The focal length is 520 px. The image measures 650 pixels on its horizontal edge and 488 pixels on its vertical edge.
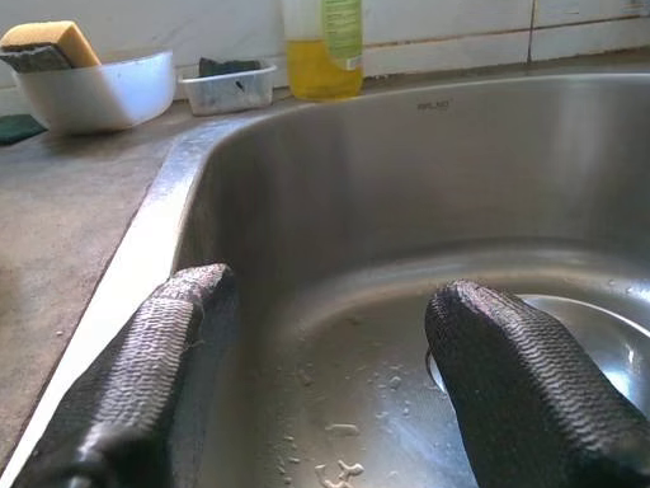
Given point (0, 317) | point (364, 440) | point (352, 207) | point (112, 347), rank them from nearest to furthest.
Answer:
1. point (112, 347)
2. point (0, 317)
3. point (364, 440)
4. point (352, 207)

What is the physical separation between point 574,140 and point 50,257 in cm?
46.3

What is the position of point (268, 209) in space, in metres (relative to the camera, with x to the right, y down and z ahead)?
(-0.049, -0.030, 0.436)

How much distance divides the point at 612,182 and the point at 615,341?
177 millimetres

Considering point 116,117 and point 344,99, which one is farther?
point 344,99

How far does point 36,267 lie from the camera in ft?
0.701

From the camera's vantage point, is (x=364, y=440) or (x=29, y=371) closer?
(x=29, y=371)

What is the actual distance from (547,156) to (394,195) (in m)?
0.152

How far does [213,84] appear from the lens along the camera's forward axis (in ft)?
1.428

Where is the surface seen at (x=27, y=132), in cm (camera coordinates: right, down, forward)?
(-26.5, -9.9, 44.2)

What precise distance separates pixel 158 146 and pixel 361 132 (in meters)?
0.197

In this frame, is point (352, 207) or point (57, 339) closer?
point (57, 339)

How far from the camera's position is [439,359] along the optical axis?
103 millimetres

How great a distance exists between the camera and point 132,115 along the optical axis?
419 mm

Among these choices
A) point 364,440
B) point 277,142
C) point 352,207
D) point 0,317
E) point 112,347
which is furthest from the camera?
point 352,207

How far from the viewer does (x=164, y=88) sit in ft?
1.430

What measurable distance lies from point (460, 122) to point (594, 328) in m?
0.221

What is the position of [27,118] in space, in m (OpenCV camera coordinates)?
(-0.288, -0.121, 0.480)

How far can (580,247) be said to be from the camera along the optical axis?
0.530 metres

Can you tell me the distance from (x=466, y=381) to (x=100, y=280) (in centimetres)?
15.9

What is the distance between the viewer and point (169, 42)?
0.496 meters

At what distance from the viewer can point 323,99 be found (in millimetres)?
475

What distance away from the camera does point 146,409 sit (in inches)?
2.36
